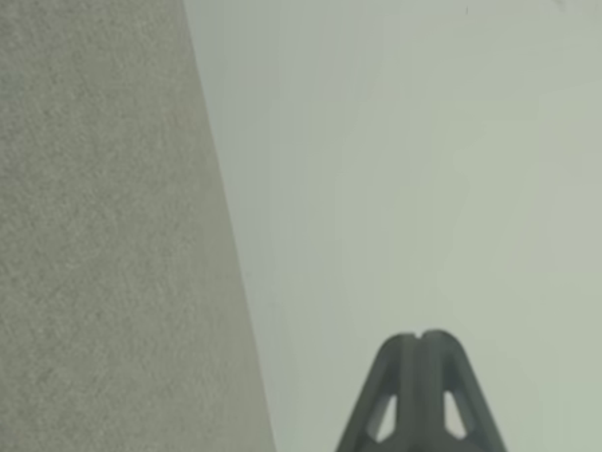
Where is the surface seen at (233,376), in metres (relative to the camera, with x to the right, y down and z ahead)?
(-0.042, 0.096, 0.435)

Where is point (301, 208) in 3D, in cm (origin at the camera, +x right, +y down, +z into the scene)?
(0.2, -1.8, 69.3)

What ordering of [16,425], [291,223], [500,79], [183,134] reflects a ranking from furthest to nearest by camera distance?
[291,223] > [500,79] > [183,134] > [16,425]

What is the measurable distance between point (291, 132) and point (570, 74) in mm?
266

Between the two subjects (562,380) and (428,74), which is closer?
(428,74)

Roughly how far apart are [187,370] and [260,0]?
0.370 m

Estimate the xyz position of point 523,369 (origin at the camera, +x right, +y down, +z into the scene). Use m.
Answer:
(0.257, 0.166, 0.735)

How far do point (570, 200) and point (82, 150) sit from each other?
1.650 feet

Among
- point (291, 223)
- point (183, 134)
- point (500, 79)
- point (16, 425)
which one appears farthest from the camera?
point (291, 223)

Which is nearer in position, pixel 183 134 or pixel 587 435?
pixel 183 134

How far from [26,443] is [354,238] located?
1.611 ft

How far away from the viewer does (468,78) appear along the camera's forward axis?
60.8 centimetres

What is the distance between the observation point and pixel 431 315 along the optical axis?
0.717 m

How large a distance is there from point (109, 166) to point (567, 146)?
465 mm

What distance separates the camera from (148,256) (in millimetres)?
327

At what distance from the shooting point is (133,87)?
331 millimetres

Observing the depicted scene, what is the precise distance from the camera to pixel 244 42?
0.633 m

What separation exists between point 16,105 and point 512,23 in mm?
460

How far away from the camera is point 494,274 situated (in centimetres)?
69.0

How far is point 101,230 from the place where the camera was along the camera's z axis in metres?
0.287

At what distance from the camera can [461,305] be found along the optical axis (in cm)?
71.2

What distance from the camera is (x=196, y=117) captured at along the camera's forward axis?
1.362 feet

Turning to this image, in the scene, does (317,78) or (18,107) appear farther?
(317,78)
